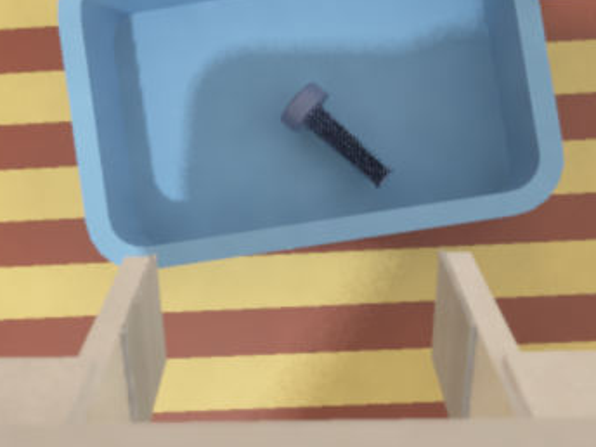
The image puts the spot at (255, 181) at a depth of 22.2 cm.
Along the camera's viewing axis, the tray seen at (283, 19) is 22.3 cm out.
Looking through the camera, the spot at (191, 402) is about 22.4 cm away.
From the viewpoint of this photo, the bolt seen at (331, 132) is 21.1 cm away.
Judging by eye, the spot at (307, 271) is 22.4 cm from the camera.
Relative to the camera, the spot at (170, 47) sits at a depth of 22.4 cm.
